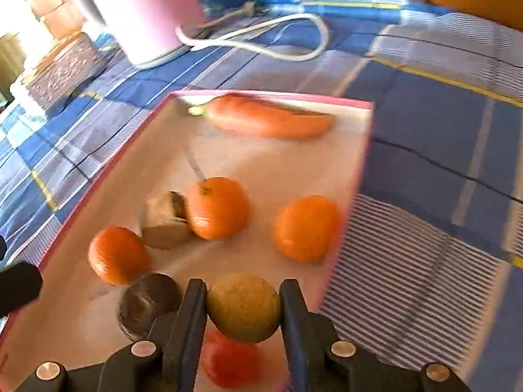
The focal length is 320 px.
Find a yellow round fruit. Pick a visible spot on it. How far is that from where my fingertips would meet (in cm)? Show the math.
Where the fingertips would meet: at (244, 291), depth ≈ 12.9 cm
Yellow round fruit: at (241, 303), depth ≈ 10.5 cm
Ahead = object depth - fingertip depth = 10.5 - 12.9 = -2.4 cm
Right of the fingertips ≈ -0.1 cm
Down from the fingertips ≈ -0.2 cm
Distance = √(ahead² + right² + down²) = √((-2.4)² + (-0.1)² + (-0.2)²) = 2.4 cm
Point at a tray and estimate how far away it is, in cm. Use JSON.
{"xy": [71, 326], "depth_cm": 19.6}
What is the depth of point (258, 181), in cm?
22.9
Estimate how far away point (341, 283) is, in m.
0.17
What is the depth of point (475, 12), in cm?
26.7
